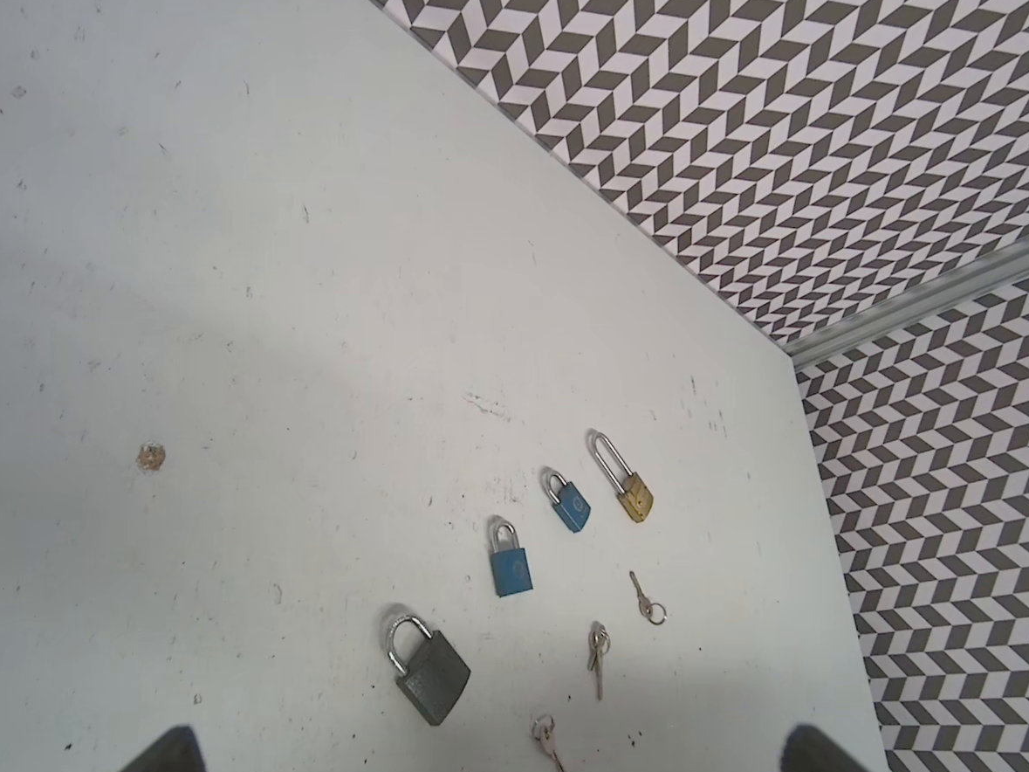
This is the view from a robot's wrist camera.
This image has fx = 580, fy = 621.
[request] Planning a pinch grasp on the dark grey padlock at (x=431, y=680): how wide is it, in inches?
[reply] 1.3 in
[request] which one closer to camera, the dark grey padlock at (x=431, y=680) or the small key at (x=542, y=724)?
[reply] the dark grey padlock
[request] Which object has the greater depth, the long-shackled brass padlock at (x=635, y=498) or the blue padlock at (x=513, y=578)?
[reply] the long-shackled brass padlock
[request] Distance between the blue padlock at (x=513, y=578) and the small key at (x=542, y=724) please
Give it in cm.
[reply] 7.7 cm
